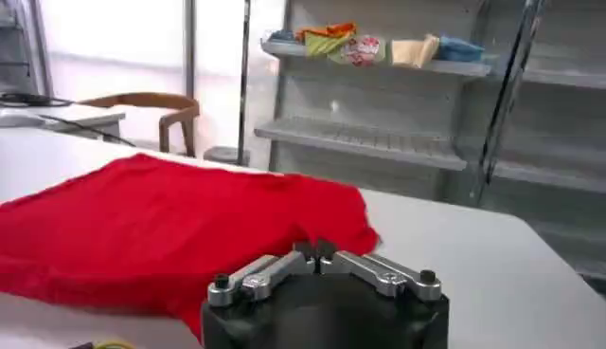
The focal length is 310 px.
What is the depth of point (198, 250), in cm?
37.8
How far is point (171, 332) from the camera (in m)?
0.267
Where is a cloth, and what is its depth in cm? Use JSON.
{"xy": [413, 52], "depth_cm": 117.1}
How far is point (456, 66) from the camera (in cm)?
116.2
